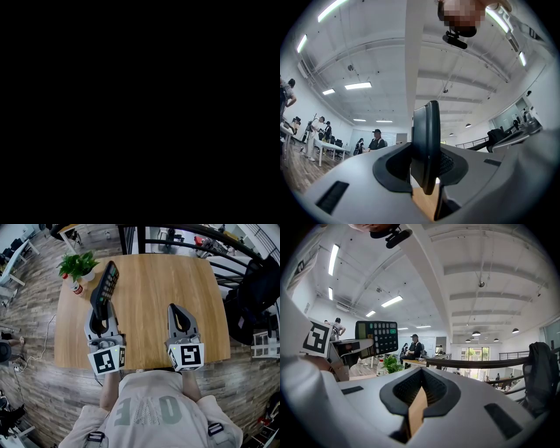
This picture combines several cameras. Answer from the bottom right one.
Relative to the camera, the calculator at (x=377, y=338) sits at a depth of 20 centimetres.
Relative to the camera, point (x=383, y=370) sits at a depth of 51 centimetres.
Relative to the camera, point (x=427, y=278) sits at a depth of 83 centimetres.
